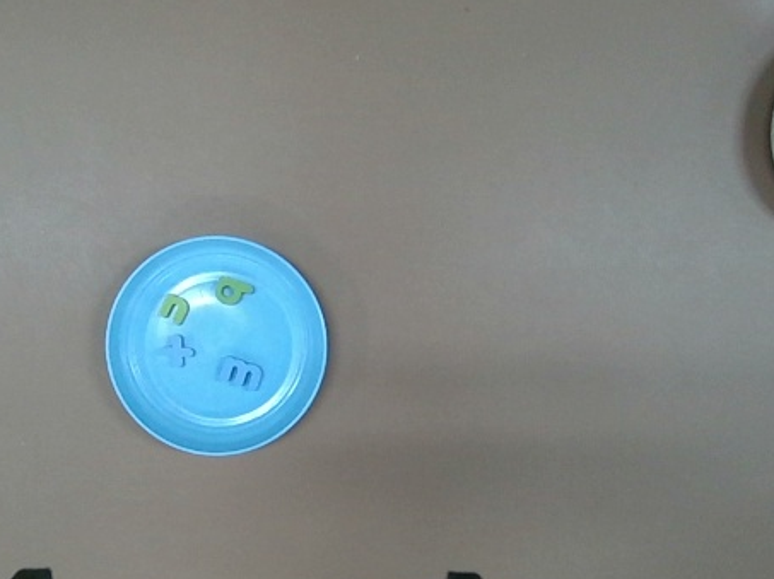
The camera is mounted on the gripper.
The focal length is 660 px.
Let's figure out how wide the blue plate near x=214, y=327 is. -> The physical width of the blue plate near x=214, y=327 comes out to 20.0cm.
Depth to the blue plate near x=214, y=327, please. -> The distance between the lens and the blue plate near x=214, y=327 is 61.8cm.
